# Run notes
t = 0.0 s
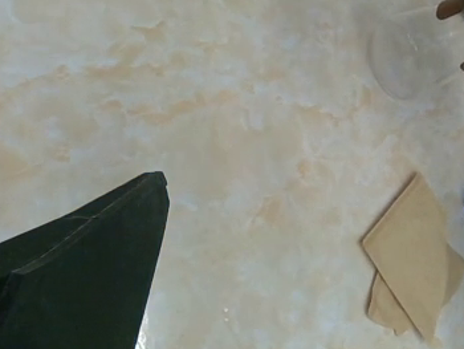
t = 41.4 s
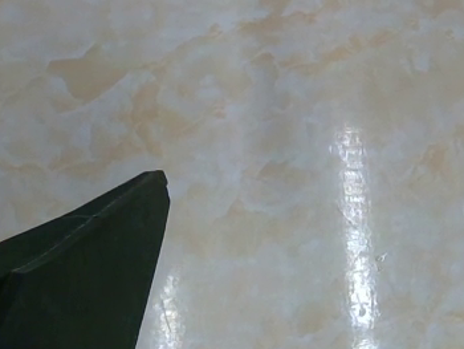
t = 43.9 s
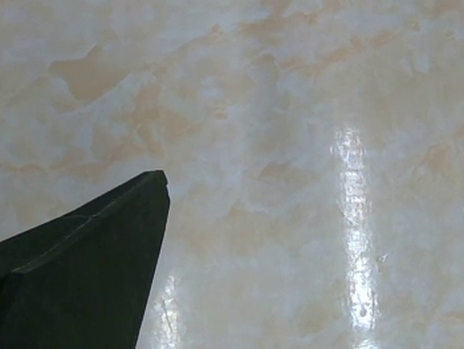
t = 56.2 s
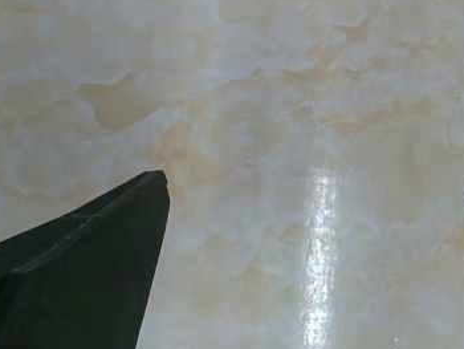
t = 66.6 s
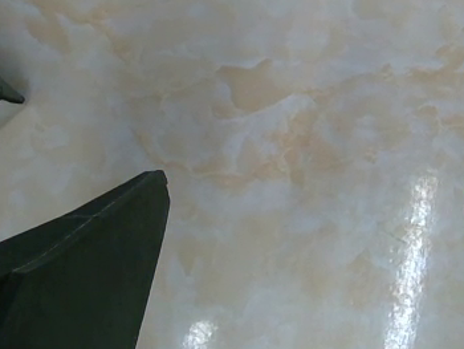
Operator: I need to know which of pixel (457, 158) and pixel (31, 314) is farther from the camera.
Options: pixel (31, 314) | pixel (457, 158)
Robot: pixel (457, 158)
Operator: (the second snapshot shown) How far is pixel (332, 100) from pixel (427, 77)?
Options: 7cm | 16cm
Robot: 7cm
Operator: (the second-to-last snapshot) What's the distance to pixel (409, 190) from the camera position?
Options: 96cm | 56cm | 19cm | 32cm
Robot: 32cm
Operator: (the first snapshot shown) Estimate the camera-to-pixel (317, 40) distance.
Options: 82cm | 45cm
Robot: 45cm
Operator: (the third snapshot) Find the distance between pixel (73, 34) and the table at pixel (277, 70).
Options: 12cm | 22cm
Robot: 12cm
